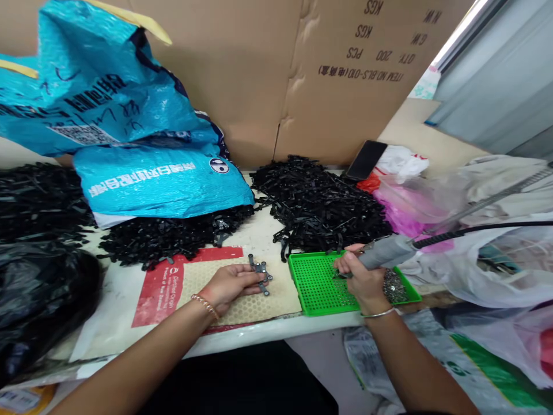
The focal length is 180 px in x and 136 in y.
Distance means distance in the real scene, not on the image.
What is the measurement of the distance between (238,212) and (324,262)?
26.6 centimetres

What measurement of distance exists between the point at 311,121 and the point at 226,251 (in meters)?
0.53

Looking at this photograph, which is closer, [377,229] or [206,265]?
[206,265]

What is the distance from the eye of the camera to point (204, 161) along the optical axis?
407 millimetres

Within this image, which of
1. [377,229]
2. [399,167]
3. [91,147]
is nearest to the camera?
[91,147]

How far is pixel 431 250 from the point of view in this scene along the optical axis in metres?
0.47

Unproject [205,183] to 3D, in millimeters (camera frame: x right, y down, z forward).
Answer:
(-158, -72, 391)

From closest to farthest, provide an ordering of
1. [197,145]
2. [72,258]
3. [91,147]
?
[72,258] < [91,147] < [197,145]

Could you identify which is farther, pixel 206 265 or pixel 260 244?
pixel 260 244

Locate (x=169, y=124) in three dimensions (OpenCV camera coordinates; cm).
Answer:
(-20.6, -21.1, 33.1)

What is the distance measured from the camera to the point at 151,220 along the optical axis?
1.261 feet

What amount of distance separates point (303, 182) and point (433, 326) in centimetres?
80.0

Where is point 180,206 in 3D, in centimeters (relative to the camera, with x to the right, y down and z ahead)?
(-19.7, -0.4, 35.9)

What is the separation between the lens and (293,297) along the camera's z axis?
363 millimetres

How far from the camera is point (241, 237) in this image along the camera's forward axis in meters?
0.47

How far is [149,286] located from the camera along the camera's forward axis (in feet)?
1.18

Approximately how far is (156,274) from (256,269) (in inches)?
8.58

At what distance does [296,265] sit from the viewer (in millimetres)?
425

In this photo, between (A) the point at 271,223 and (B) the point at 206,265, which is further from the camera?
(A) the point at 271,223

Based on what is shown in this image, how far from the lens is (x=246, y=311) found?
333 millimetres

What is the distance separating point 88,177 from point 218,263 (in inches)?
14.22

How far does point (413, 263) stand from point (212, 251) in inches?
19.52

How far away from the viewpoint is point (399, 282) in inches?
16.54
